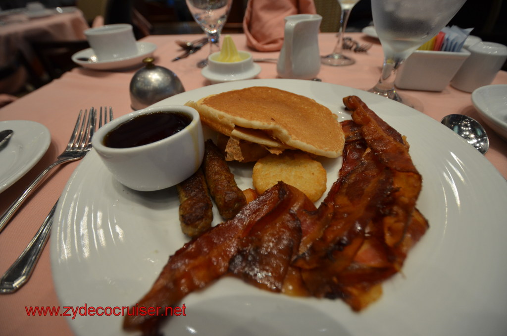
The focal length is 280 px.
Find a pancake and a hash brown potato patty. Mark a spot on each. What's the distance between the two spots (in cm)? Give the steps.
Pancake: pixel (273, 120), depth ~ 21.1 cm
Hash brown potato patty: pixel (290, 173), depth ~ 21.0 cm
Difference in the image plane ~ 4.2 cm
Depth difference = 21.1 - 21.0 = 0.1 cm
Total distance = sqrt(difference in the image plane**2 + depth difference**2) = sqrt(4.2**2 + 0.1**2) = 4.2 cm
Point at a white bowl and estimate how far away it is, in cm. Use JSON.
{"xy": [155, 153], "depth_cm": 17.9}
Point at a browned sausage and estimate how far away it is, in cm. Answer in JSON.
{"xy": [222, 183], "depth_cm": 18.9}
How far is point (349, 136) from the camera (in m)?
0.235
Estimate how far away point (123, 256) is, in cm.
15.7
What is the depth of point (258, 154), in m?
0.226
